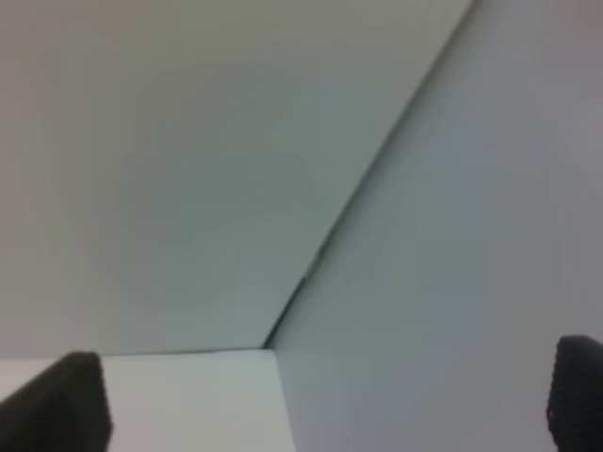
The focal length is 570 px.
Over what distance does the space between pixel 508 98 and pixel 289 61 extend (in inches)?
6.77

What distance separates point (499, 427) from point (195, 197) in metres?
0.324

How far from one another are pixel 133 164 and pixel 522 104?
31.1 cm

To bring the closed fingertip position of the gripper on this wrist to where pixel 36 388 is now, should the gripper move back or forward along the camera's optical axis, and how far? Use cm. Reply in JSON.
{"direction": "back", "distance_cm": 2.0}

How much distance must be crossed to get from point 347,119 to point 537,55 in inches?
6.31

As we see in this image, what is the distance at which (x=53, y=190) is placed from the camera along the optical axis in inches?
18.72

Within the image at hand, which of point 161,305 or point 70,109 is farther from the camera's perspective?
point 161,305

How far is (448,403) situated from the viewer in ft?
1.661

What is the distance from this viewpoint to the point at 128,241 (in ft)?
1.814

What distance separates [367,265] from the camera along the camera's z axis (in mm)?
617

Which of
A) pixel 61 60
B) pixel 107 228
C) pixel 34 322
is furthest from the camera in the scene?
pixel 34 322

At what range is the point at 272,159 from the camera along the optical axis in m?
0.522

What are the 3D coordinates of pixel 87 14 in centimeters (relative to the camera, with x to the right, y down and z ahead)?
(-13.6, -13.4, 36.5)

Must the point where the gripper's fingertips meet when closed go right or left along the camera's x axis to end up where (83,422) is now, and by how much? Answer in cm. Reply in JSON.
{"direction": "left", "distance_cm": 4.3}

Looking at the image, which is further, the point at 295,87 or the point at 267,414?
the point at 267,414

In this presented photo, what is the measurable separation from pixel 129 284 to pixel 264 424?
10.46 inches

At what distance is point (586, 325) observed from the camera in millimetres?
391

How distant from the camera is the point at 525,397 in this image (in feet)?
1.428

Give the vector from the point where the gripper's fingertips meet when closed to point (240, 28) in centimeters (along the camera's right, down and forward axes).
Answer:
(-4.7, -16.9, 28.5)

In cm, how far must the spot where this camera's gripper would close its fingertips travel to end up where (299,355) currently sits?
65.2

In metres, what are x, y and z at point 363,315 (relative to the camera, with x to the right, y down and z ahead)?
(0.065, 0.097, 0.625)

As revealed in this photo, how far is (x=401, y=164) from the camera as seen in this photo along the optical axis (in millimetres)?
568

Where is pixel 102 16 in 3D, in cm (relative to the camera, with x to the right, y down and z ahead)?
(-12.8, -13.4, 36.9)

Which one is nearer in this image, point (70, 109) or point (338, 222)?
point (70, 109)

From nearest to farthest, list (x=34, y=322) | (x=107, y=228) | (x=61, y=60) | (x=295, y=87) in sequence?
(x=61, y=60)
(x=295, y=87)
(x=107, y=228)
(x=34, y=322)

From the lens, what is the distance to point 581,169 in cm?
39.5

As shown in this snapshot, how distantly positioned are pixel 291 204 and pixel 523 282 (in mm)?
238
